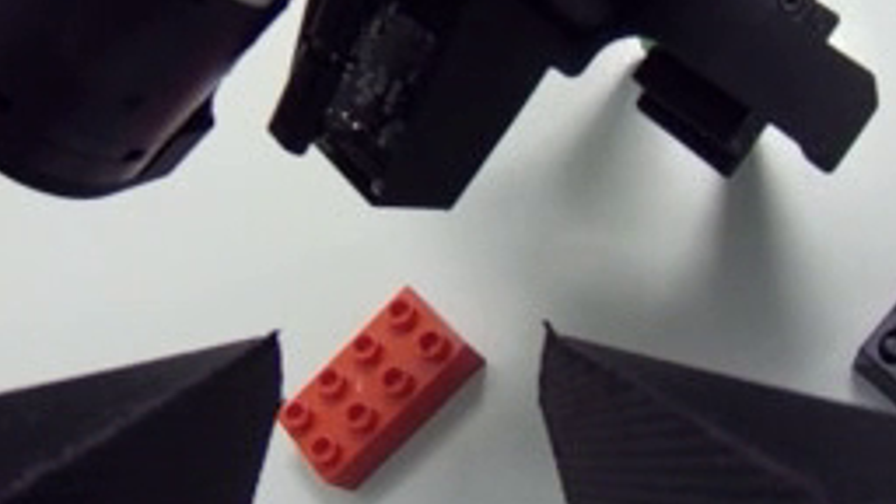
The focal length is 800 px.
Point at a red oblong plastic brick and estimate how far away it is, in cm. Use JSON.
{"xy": [379, 390], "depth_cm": 24.1}
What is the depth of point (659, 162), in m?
0.262
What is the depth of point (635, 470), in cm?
7.8
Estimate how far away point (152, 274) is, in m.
0.333
